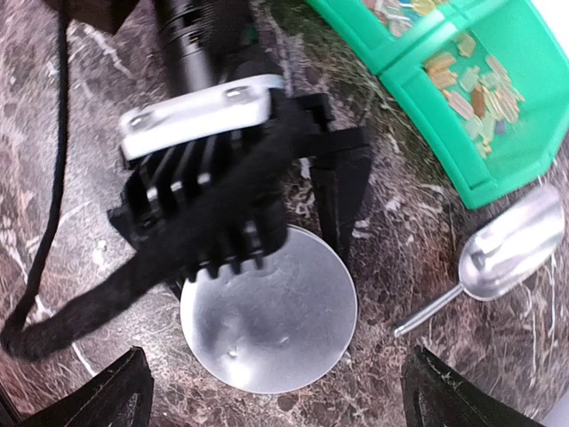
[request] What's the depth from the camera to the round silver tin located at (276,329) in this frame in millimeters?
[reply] 145 millimetres
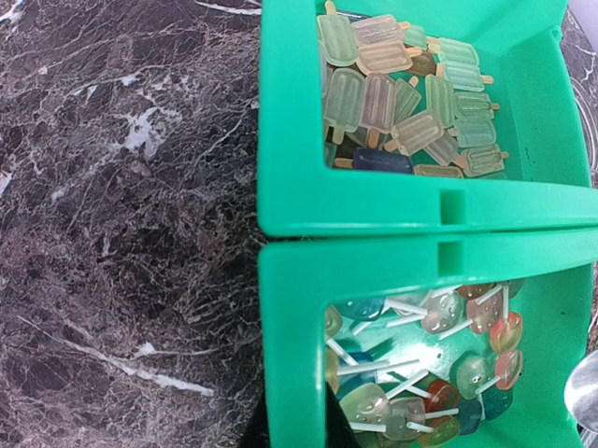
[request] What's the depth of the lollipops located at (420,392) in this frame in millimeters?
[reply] 129 millimetres
